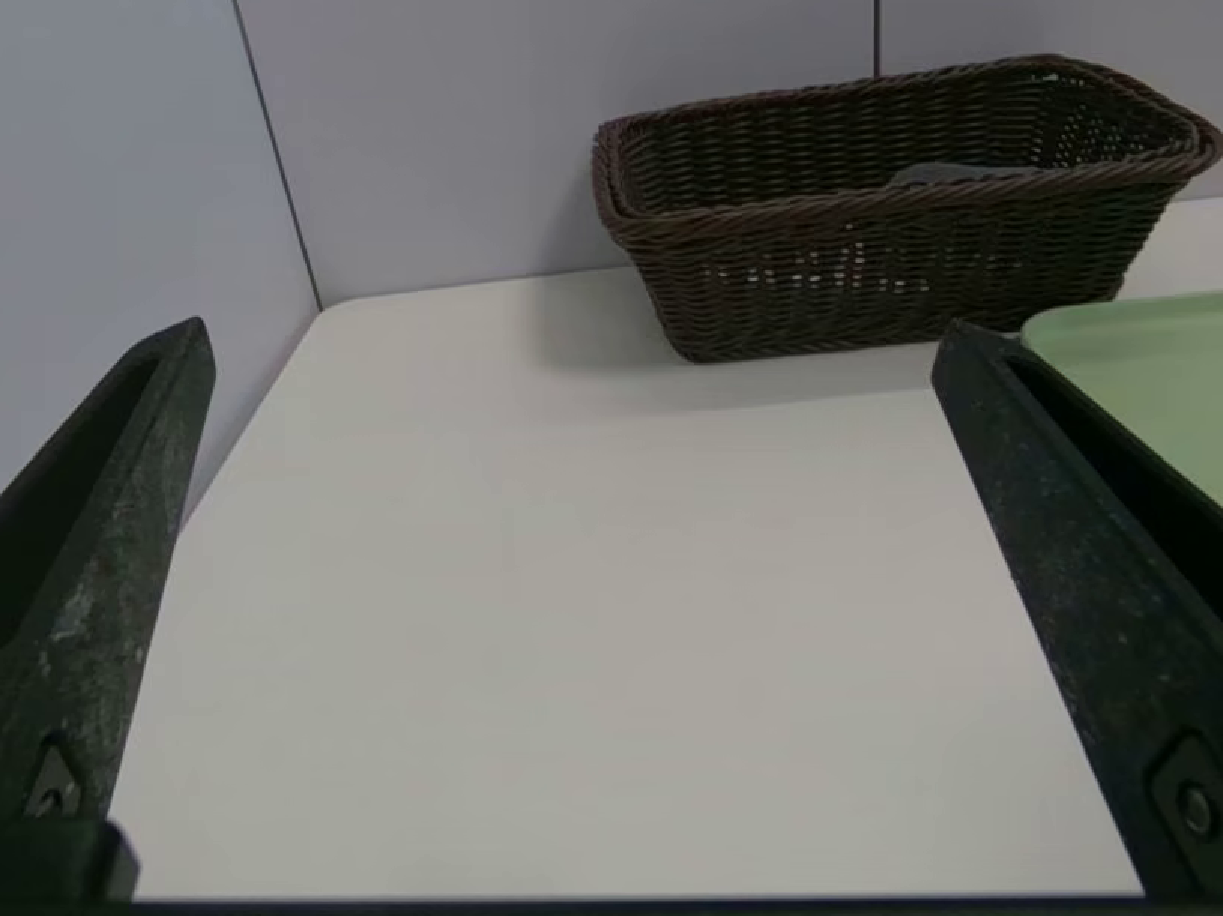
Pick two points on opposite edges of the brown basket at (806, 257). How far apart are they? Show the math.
Actual size ≈ 26.6 cm
Edges: (623, 248), (1208, 166)
Size in the image = sqrt((1208 - 623)^2 + (248 - 166)^2) = 591 px
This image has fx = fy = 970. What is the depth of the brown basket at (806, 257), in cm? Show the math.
Distance = focal length * actual size / size in the image = 970 * 26.6 / 591 = 43.7 cm
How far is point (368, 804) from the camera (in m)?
0.320
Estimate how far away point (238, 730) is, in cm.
35.9
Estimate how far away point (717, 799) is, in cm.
29.7
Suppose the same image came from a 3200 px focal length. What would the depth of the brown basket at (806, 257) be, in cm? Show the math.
Distance = focal length * actual size / size in the image = 3200 * 26.6 / 591 = 144.0 cm
